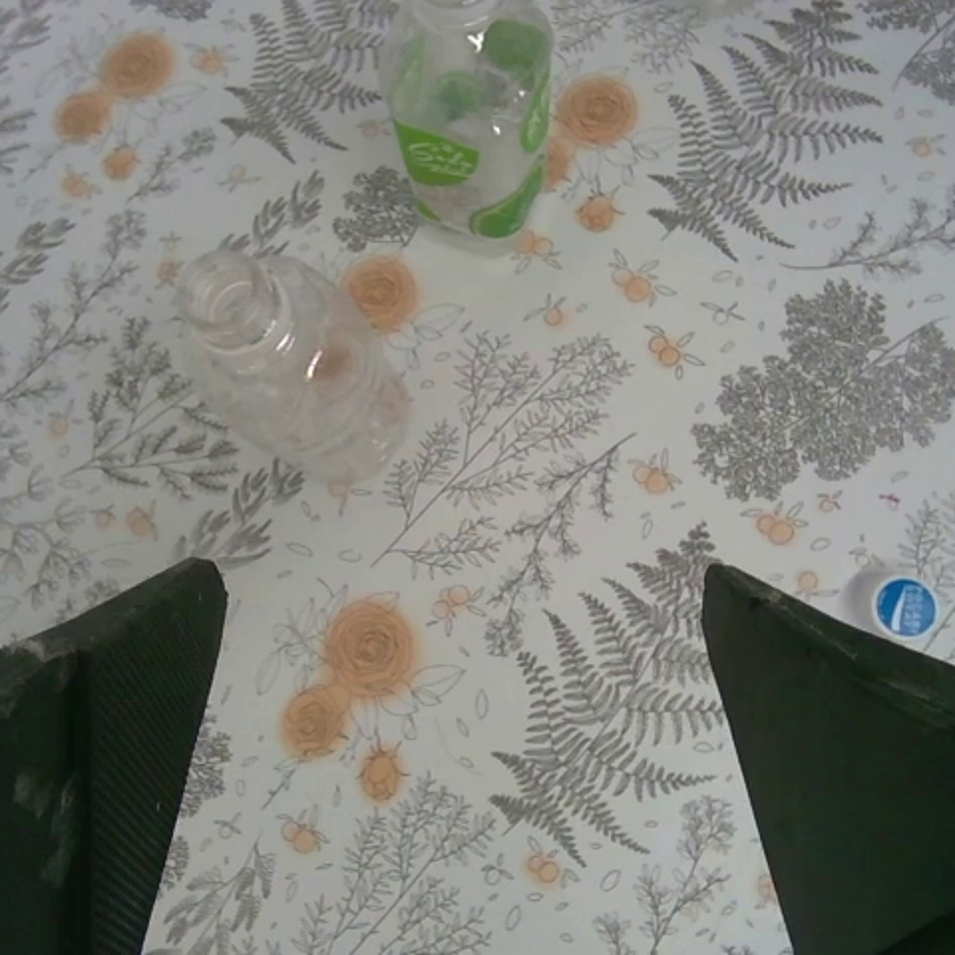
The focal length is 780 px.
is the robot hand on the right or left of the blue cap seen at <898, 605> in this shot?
Left.
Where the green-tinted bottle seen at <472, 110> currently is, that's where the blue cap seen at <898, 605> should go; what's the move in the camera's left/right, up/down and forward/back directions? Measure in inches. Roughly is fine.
Left 7 in, up 7 in, back 2 in.
